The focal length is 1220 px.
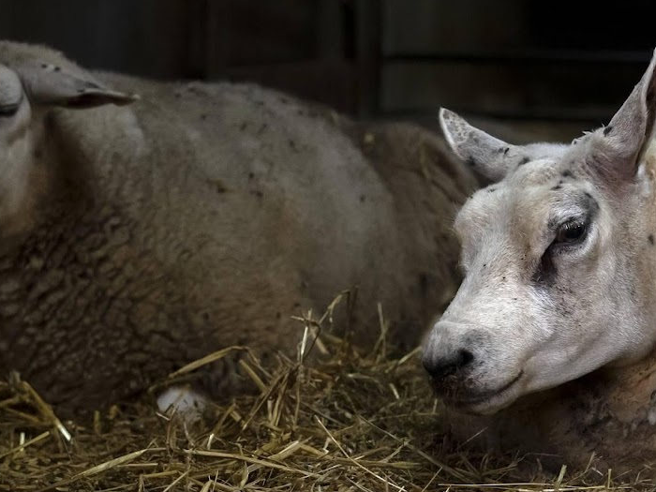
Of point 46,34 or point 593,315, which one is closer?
point 593,315

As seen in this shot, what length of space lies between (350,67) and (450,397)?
18.0ft

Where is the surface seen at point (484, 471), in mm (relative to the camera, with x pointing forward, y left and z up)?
(3265, -421, -606)

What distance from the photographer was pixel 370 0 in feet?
27.5

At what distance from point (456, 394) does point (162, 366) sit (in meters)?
1.66

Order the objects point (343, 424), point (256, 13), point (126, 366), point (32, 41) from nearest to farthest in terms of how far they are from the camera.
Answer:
point (343, 424)
point (126, 366)
point (32, 41)
point (256, 13)

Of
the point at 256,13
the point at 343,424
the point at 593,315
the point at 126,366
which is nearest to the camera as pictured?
the point at 593,315

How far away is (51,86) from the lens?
4.30 m

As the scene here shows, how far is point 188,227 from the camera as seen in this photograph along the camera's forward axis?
451cm

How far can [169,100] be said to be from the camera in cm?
496

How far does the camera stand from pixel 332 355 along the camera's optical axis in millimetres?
4227

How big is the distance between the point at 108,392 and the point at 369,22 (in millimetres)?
4684

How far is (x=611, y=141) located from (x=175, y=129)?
2.16m

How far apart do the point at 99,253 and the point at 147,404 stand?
576 millimetres

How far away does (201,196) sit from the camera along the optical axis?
182 inches

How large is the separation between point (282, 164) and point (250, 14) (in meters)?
2.57

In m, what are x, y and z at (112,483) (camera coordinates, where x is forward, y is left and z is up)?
(3.34, 0.59, -0.65)

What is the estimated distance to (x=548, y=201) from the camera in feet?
9.96

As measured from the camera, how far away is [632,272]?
310cm

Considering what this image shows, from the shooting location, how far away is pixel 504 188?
3175 millimetres

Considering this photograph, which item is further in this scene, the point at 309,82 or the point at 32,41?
the point at 309,82

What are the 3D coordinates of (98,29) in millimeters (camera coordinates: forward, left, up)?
(5670, 1065, 1006)

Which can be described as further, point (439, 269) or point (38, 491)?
point (439, 269)
